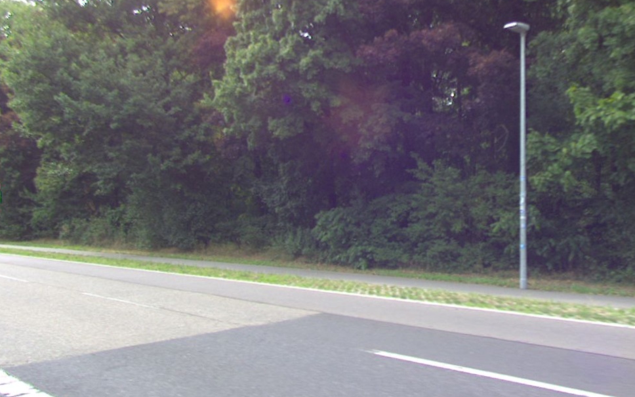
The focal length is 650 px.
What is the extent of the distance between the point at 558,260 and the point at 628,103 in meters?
4.89

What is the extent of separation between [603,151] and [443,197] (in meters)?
5.79

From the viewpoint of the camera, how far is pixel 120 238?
32.8 m

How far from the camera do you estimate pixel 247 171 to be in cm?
2746

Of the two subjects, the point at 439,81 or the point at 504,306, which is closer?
the point at 504,306

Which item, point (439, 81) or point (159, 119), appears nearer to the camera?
point (439, 81)

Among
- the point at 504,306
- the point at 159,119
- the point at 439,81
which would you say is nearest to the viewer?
the point at 504,306

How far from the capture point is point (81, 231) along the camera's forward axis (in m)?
35.9

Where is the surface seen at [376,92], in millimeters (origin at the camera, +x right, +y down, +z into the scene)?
(1734, -2978, 18899)

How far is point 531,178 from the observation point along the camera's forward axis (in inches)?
641

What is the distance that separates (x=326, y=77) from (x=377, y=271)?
18.4 feet

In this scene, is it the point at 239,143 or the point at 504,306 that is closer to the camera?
the point at 504,306

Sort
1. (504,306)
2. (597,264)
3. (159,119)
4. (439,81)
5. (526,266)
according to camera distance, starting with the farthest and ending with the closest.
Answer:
(159,119), (439,81), (526,266), (597,264), (504,306)

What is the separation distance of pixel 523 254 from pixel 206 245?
20264 mm

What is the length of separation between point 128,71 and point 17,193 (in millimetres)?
19688

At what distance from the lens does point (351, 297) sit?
11.1 metres

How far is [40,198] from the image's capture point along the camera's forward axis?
40102 millimetres

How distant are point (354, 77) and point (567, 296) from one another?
36.5 ft

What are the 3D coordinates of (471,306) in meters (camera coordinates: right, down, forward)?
(2.36, 1.61, 9.79)

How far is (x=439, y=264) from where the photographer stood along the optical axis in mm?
17568

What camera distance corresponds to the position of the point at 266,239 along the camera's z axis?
24223 millimetres

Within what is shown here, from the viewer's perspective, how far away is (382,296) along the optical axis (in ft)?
36.8

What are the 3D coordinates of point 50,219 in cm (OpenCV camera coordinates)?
(-1499, 118, 3947)
